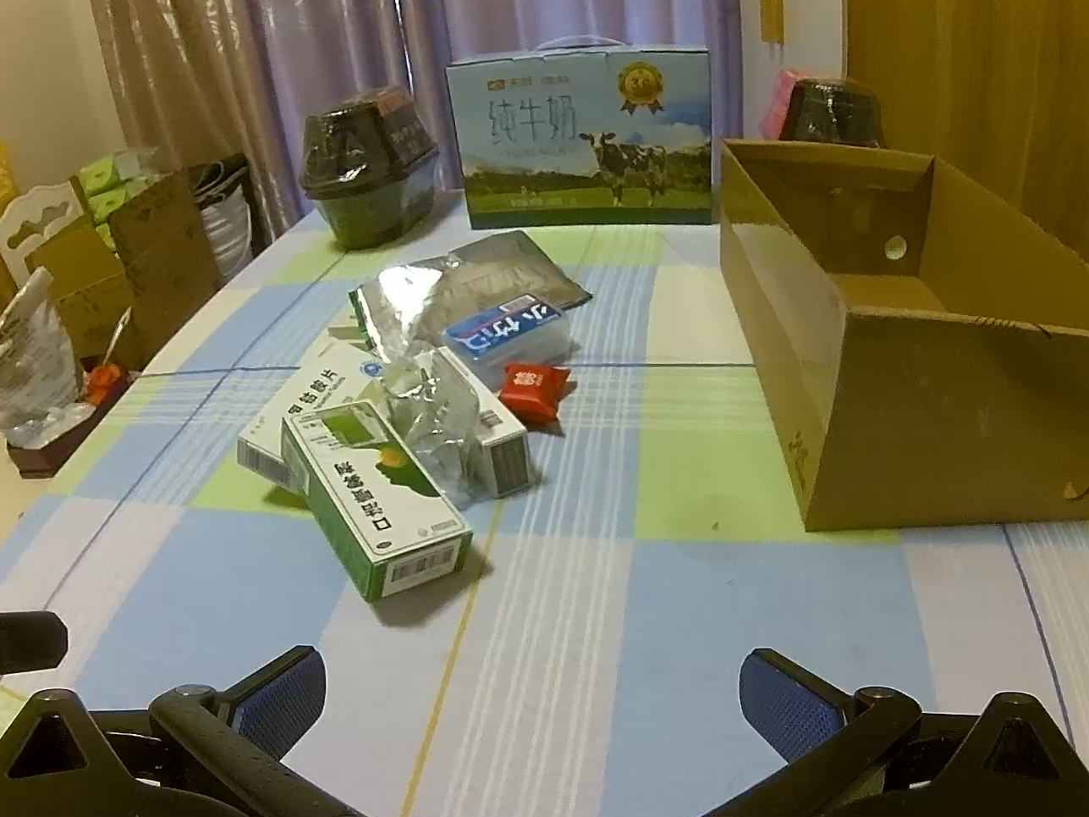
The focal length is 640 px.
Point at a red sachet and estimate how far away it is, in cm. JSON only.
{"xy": [536, 388], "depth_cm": 40.6}
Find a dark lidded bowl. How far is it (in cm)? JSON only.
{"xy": [366, 166], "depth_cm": 60.2}
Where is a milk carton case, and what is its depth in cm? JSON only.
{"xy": [578, 136], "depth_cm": 58.5}
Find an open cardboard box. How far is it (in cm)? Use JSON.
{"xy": [925, 339], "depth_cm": 22.8}
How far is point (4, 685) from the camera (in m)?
0.281
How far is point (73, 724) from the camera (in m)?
0.065
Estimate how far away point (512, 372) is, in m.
0.418
